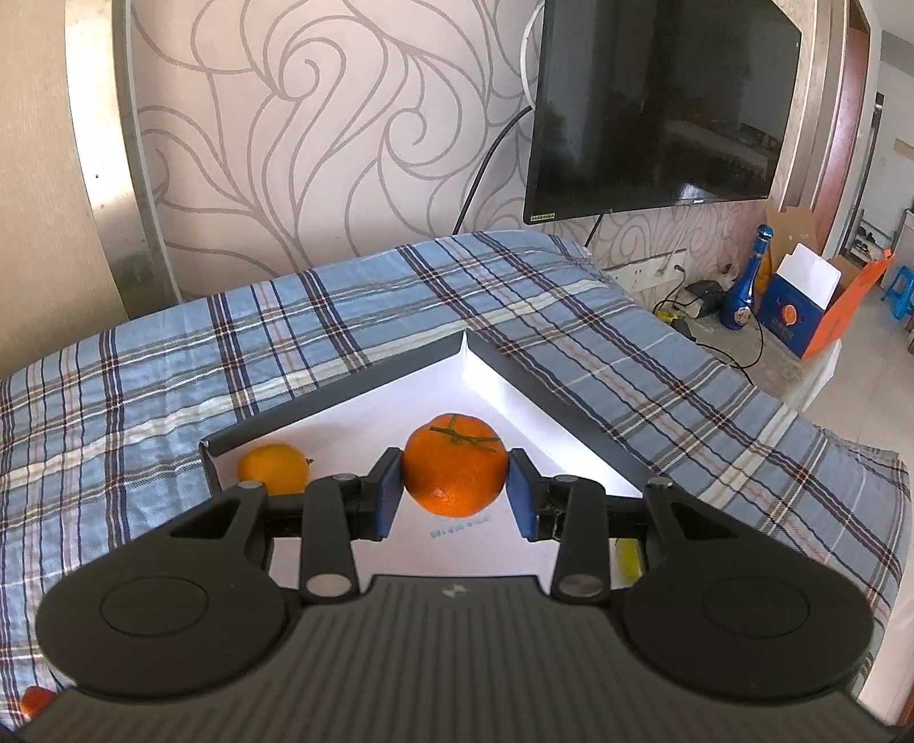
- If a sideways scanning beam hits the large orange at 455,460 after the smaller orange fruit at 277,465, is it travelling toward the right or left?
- Right
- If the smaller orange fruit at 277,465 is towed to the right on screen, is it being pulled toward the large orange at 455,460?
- Yes
